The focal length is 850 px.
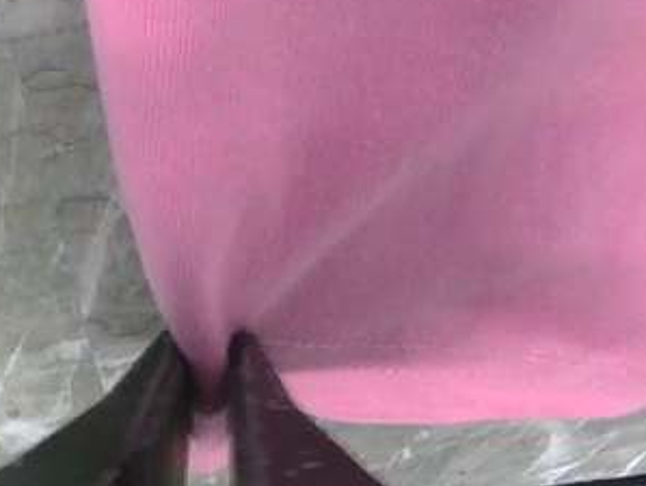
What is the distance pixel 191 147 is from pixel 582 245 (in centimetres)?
6.4

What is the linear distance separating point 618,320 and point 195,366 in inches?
2.89

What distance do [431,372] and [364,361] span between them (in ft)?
0.044

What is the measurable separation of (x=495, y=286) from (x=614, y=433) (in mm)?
77

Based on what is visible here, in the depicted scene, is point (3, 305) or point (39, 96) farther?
point (3, 305)

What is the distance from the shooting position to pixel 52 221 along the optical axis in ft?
0.413

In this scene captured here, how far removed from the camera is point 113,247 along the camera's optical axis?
13.2 centimetres

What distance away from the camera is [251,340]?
13.6 centimetres

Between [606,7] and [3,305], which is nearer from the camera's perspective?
[606,7]

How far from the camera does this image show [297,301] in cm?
13.9

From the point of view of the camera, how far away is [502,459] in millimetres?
199

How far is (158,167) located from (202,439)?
2.38 inches

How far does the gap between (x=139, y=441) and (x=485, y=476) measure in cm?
12.9

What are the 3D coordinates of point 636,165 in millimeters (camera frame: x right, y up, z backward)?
(46, 11, -130)

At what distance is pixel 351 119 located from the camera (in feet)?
0.387

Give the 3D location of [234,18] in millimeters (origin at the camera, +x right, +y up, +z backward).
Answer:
(-11, 28, -105)

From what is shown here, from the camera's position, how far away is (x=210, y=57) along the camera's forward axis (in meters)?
0.108

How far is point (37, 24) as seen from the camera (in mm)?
103

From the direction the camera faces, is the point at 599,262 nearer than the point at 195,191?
No

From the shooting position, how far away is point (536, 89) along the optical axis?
0.389ft

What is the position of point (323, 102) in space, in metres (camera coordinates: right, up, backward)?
(0.000, 0.019, -0.116)
